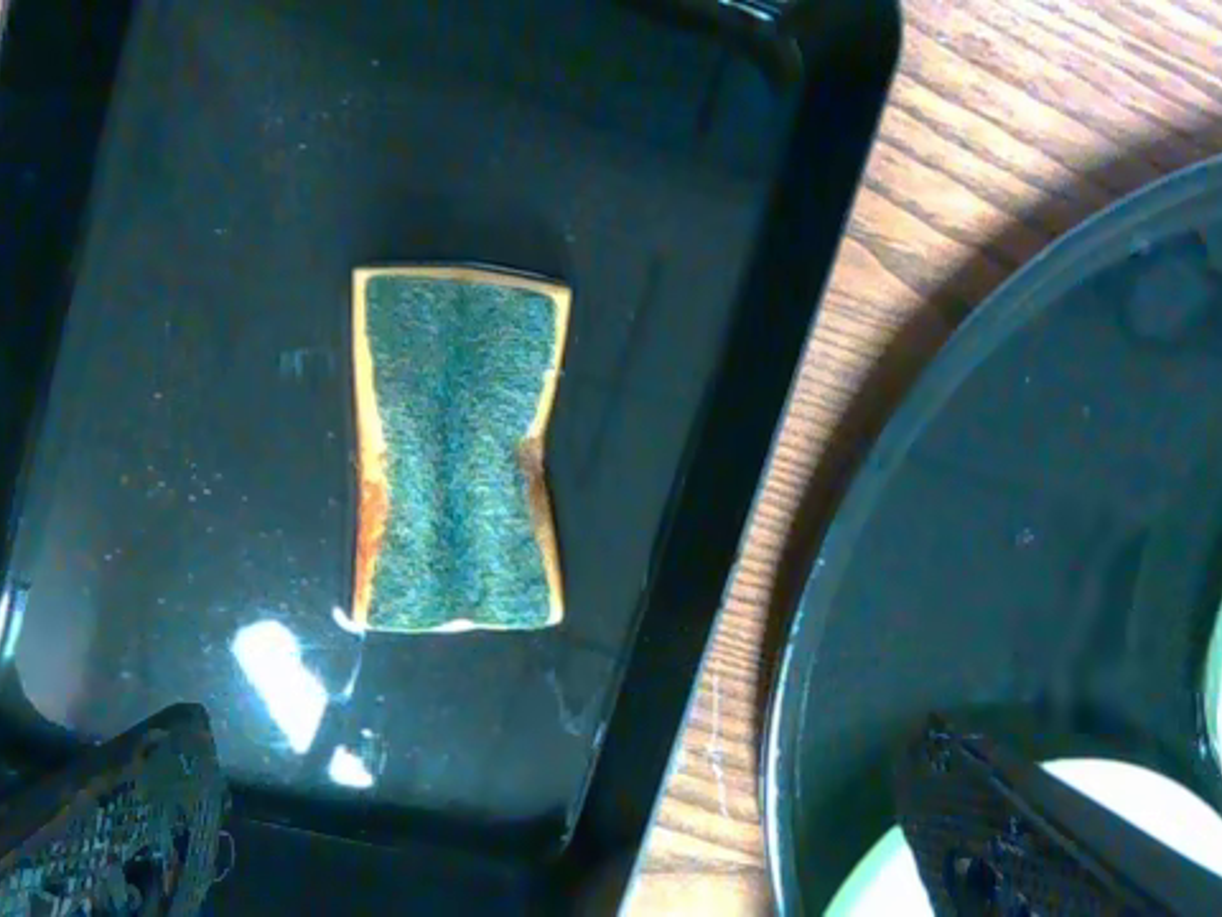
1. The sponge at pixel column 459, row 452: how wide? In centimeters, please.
Around 4.9 cm
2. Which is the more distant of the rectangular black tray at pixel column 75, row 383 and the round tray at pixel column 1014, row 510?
The round tray
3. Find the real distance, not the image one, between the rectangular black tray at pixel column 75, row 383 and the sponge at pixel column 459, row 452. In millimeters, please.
Around 103 mm
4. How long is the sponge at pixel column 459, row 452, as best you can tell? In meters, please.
Around 0.095 m
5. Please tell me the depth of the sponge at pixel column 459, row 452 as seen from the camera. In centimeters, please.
Around 21.4 cm
